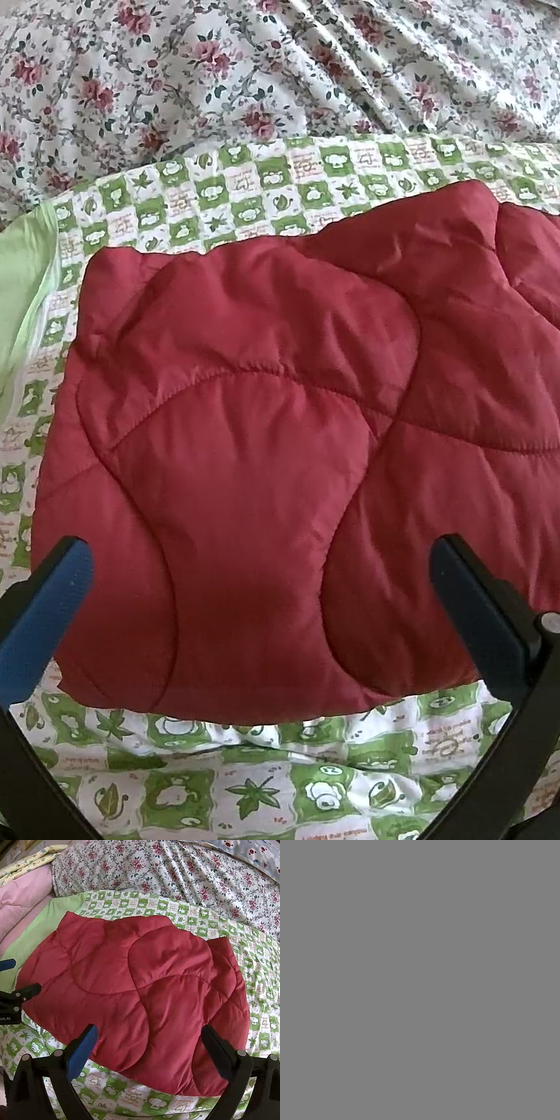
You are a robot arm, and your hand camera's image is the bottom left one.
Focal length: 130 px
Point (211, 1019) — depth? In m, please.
around 0.153 m
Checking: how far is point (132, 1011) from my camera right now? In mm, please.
around 158 mm
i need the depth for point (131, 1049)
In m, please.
around 0.136 m
